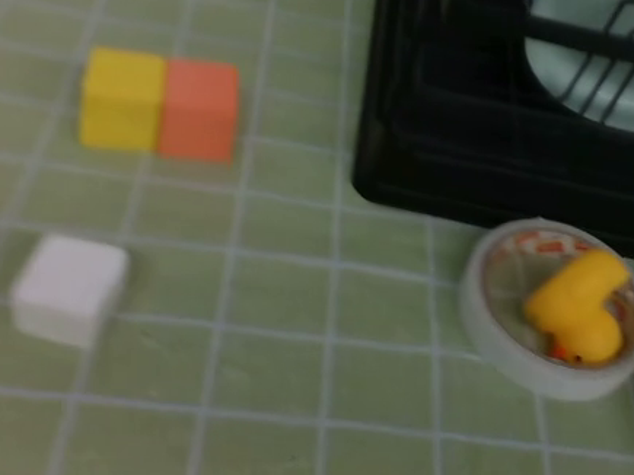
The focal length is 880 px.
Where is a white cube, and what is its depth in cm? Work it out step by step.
Pixel: (72, 289)
Opposite edges: (54, 343), (80, 239)
Apparent size = √((80 - 54)² + (343 - 239)²) = 107 px
Real size ≈ 4.4 cm
Depth = focal length × real size / apparent size = 880 × 4.4 / 107 = 36.2 cm
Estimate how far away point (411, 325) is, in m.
0.427
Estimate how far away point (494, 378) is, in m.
0.417
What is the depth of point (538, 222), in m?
0.475
